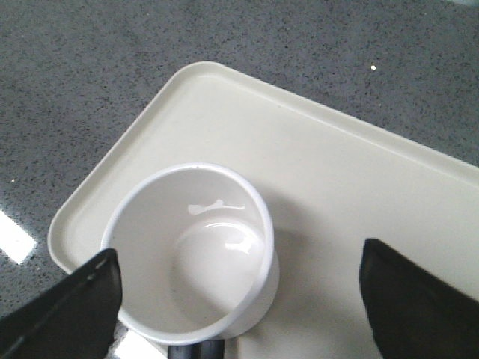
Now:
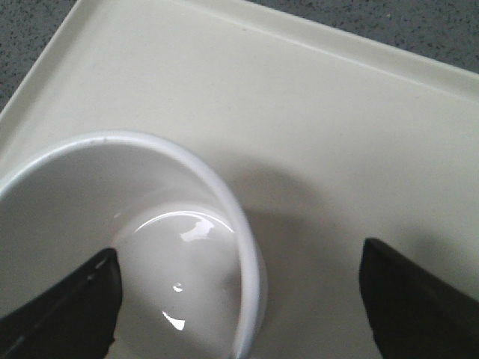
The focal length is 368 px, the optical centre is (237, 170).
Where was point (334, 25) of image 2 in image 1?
[341, 109]
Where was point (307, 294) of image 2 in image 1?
[307, 287]
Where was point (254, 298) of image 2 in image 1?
[270, 251]
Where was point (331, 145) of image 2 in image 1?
[332, 188]
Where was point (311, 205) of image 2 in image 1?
[315, 227]
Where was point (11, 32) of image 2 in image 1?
[120, 95]
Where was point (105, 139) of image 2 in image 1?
[195, 165]
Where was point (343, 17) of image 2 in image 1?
[348, 103]
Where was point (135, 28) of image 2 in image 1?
[205, 99]
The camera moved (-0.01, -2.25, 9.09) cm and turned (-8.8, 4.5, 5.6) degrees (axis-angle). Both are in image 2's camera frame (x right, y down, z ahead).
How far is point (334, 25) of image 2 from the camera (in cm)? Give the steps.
Same point in image 1: (341, 109)
Lens distortion: small
Corrected for the turn = (341, 109) rotated by (8.8, -4.5, -5.6) degrees = (305, 42)
Shift in x = 305 - 334 = -29 px
Pixels from centre = 305 - 237 = 68 px
Depth = (focal length * move right - pixels from centre * move ahead) / shift = (368 * (-0.01) - 68 * 9.09) / (-29) = (-3.68 - 618.12) / (-29) = -621.8 / (-29) = 21.4 cm
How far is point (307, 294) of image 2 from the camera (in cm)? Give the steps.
Same point in image 1: (307, 287)
Lens distortion: small
Corrected for the turn = (307, 287) rotated by (8.8, -4.5, -5.6) degrees = (283, 221)
Shift in y = 221 - 294 = -73 px
Pixels from centre = 221 - 170 = 51 px
Depth = (focal length * move down - pixels from centre * move ahead) / shift = (368 * (-2.25) - 51 * 9.09) / (-73) = (-828 - 463.59) / (-73) = -1291.59 / (-73) = 17.7 cm
